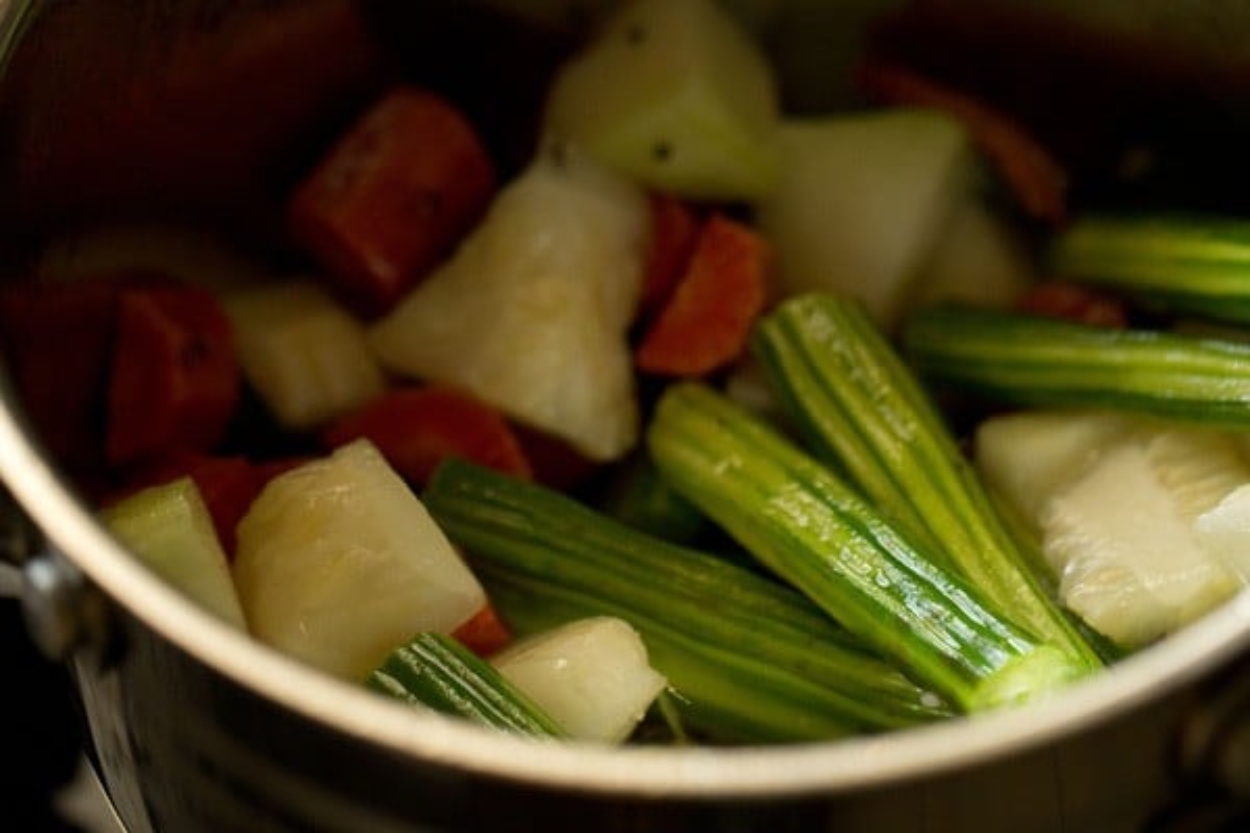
sensor-to-carrot piece located at column 392, row 196 distance ... 43.7 centimeters
estimated depth of the ribbed green vegetable located at column 678, row 615 ... 38.0 centimeters
farther from camera (the spot at column 351, row 296 vs the spot at column 676, row 650) ... the spot at column 351, row 296
measured depth of the pale vegetable chunk located at column 536, row 307 ... 42.2 centimeters
the spot at column 1134, row 92 camera distance ... 45.2 centimeters
depth to the spot at column 1109, row 246 ... 43.2 centimeters
